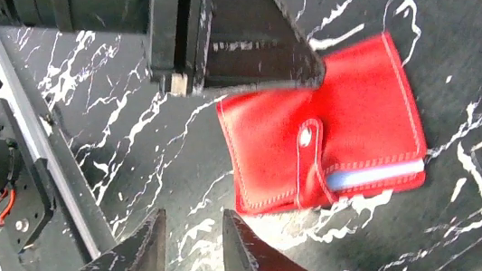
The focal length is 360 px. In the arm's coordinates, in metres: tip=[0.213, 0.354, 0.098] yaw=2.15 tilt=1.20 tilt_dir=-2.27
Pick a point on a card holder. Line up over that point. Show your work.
Card holder: pixel (345, 138)
Where the gripper would land: (279, 230)
Error right in the picture ≈ 0.047 m
Error up in the picture ≈ 0.046 m
Picture right, in the arm's axes = (cos(yaw), sin(yaw)) = (cos(2.15), sin(2.15)) = (-0.547, 0.837)
Picture up, in the arm's axes = (-sin(yaw), cos(yaw)) = (-0.837, -0.547)
Move = error right × picture right + error up × picture up = 0.047 × (-0.547, 0.837) + 0.046 × (-0.837, -0.547) = (-0.064, 0.014) m
New position = tip + move = (0.213, 0.354) + (-0.064, 0.014) = (0.149, 0.368) m
Length of the move = √((-0.064)² + 0.014²) = 0.066 m
Already lined up (within 0.02 m)? 0.066 ≥ 0.02, so no
